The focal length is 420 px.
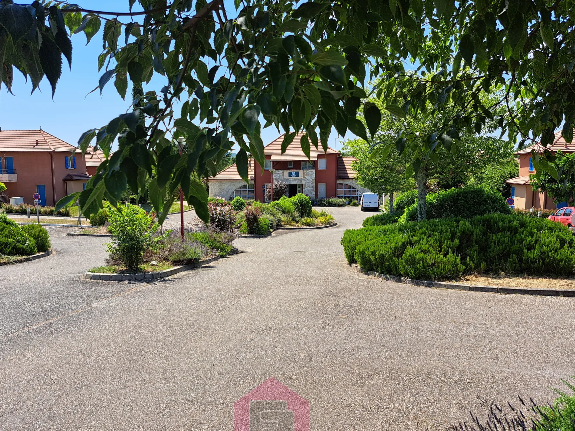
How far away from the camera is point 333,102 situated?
1296 mm

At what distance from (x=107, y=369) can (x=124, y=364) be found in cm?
21

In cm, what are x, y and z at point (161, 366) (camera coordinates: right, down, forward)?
(-142, 171, 472)

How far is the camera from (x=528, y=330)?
6186 mm

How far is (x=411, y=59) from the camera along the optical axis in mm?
3225

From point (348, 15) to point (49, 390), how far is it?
14.1 ft

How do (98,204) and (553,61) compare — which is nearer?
(98,204)

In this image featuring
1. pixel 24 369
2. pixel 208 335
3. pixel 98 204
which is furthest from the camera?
pixel 208 335

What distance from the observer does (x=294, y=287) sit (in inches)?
362

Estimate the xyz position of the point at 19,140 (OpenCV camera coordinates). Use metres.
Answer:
(-25.76, -7.15, 39.86)

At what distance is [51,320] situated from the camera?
6.67 meters

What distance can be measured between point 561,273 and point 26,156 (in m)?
42.4

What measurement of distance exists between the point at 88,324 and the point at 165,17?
564cm

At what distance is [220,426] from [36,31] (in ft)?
10.7

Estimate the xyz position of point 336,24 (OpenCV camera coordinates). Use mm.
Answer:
(312, -1217, 2736)

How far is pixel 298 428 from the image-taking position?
347 cm

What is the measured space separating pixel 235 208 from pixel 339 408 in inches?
1017

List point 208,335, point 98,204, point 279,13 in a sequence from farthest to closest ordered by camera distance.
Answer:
point 208,335, point 279,13, point 98,204

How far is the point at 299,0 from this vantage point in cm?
172

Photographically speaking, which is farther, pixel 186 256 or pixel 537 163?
pixel 186 256

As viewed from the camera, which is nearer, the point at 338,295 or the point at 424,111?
the point at 424,111

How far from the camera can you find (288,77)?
1.13 meters

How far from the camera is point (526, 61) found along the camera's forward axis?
3.35 metres
